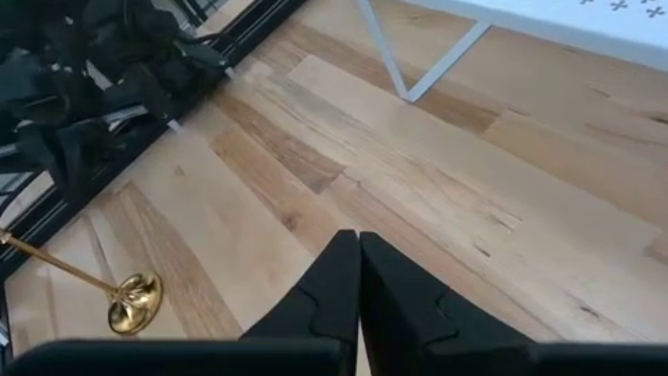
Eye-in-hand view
The spot at pixel [256, 116] is how far from the camera? Reply in plain English. The camera is 21.8 inches from the spot at pixel [256, 116].
The spot at pixel [376, 85] is how far from the camera? Reply in plain English. The camera is 19.3 inches from the spot at pixel [376, 85].
The spot at pixel [6, 155] is how far from the camera? Reply in plain English. The camera is 20.5 inches from the spot at pixel [6, 155].
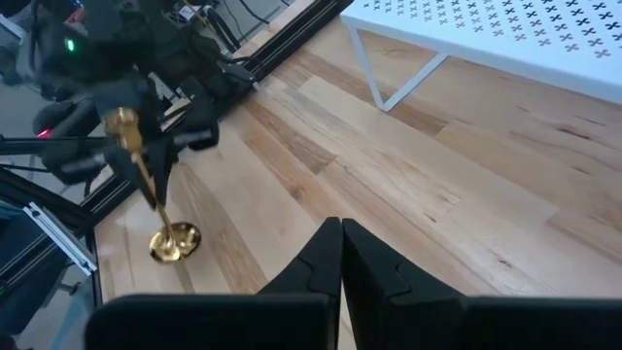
The spot at pixel [145, 30] is how far from the camera? Reply in plain English. The camera is 15.9 inches from the spot at pixel [145, 30].
The spot at pixel [556, 46] is how far from the camera? Reply in plain English. The camera is 7.9 inches from the spot at pixel [556, 46].
The spot at pixel [569, 160] is how far from the camera? Reply in plain English. The camera is 12.1 inches from the spot at pixel [569, 160].
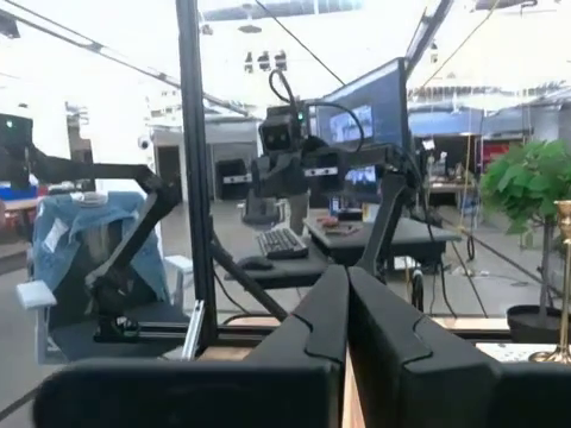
The spot at pixel [239, 344] is how far from the camera? Reply in plain English. The camera is 34.2 inches from the spot at pixel [239, 344].
The spot at pixel [68, 89] is how far from the camera? Reply in plain English. The camera is 159.4 inches from the spot at pixel [68, 89].
The spot at pixel [146, 42] is how far from the camera? Reply in plain English. The camera is 159.8 inches from the spot at pixel [146, 42].
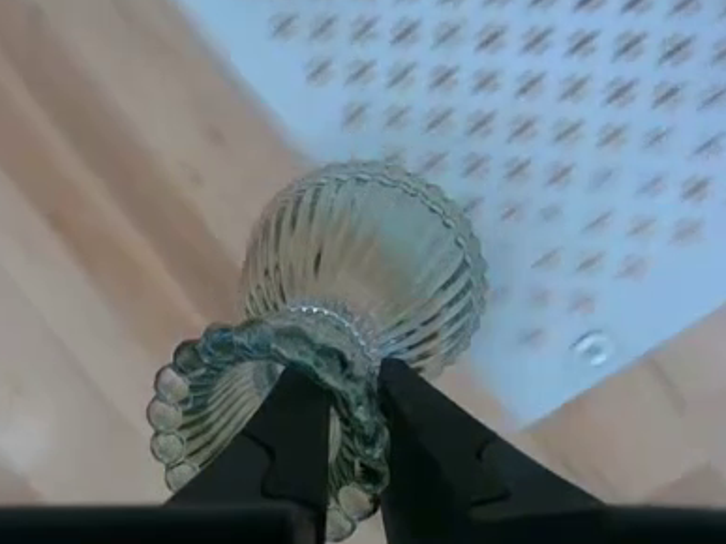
The spot at pixel [222, 12] is how far from the camera? Reply in plain English. The camera is 6.7 inches from the spot at pixel [222, 12].
The spot at pixel [169, 197] is how far from the camera? Reply in plain English. The camera is 13.4 inches from the spot at pixel [169, 197].
The spot at pixel [393, 252] is how far from the camera? Reply in plain English. The camera is 5.5 inches from the spot at pixel [393, 252].
